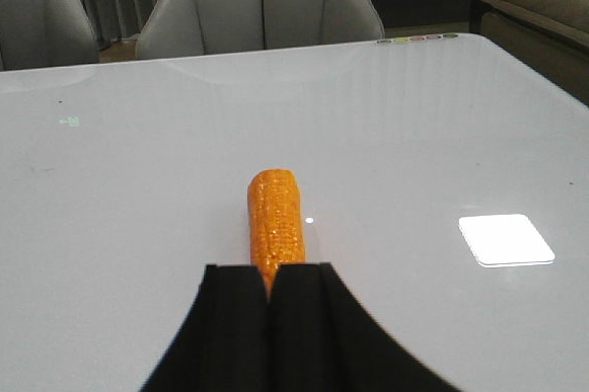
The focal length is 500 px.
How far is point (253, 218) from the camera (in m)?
0.380
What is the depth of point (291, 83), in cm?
72.7
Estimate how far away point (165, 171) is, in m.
0.527
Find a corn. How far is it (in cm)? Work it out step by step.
Location: (275, 196)
Edge pixels: (250, 232), (301, 227)
Apparent span = sqrt((301 - 250)^2 + (232 - 227)^2) = 51 px
Physical span: about 3.7 cm
Depth = focal length * physical span / apparent span = 500 * 3.7 / 51 = 36.3 cm
